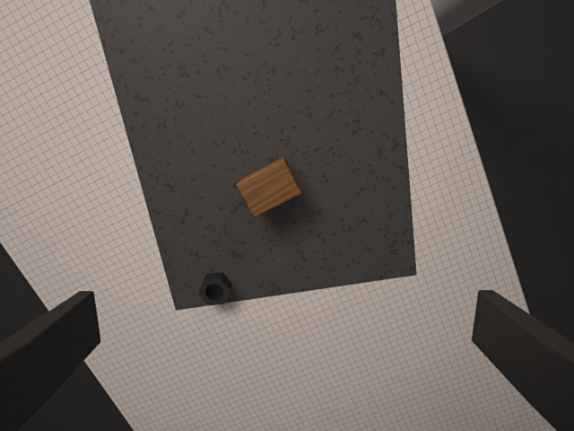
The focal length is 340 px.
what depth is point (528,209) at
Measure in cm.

Around 112.8 cm.

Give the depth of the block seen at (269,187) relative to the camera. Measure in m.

Looks like 0.328 m.

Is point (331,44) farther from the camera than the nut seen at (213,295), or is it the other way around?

That would be the nut seen at (213,295).

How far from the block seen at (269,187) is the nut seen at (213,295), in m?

0.153 m

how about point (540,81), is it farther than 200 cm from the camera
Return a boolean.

false

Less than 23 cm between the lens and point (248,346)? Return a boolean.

false

